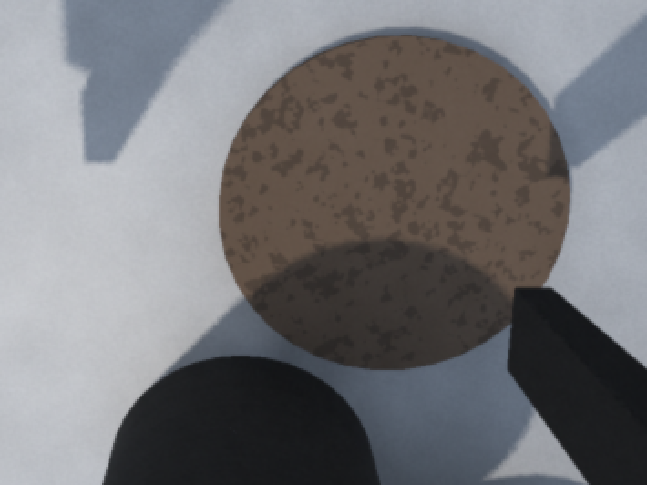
Input: Based on the wrist camera, what up or down move of the end effector aligns it with the coaster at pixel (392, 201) in centimeters? No need to be exact. Don't use digits.
Output: up one centimetre
Input: Based on the wrist camera, what up or down move of the end effector aligns it with the spot at pixel (135, 332) in centimeters? No need to be exact. Don't use digits.
Output: down three centimetres
Input: Based on the wrist camera, what up or down move of the end effector aligns it with the spot at pixel (243, 407) in centimeters? No need to be exact. Don't use digits.
Output: down four centimetres
Input: How far in the gripper's pointing direction does the coaster lie beyond the fingertips in centimeters? No need to be exact. Don't use digits.
Output: five centimetres
Input: What's the approach-axis offset to the spot at pixel (135, 332) from the fingertips in centimeters? No need to be exact. Don't use digits.
Output: six centimetres
Input: what is distance of the spot at pixel (243, 407) to the camera
Give it in centimeters. No need to be exact. Don't use digits.
Output: eighteen centimetres
